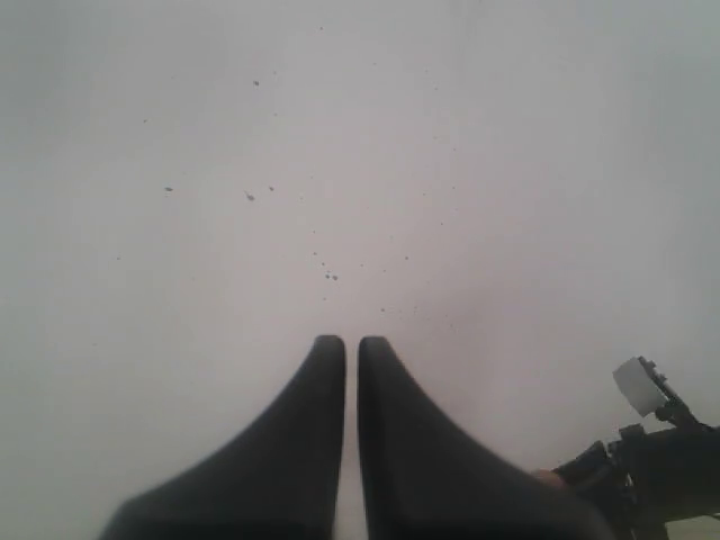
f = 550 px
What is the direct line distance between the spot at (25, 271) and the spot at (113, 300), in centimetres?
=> Close to 4.4 centimetres.
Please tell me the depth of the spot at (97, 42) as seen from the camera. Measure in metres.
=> The camera is 0.292 metres from the spot at (97, 42).
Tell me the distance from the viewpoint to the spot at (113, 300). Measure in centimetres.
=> About 28.4 centimetres from the camera.
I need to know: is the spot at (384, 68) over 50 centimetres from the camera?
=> No
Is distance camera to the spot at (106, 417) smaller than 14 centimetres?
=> No
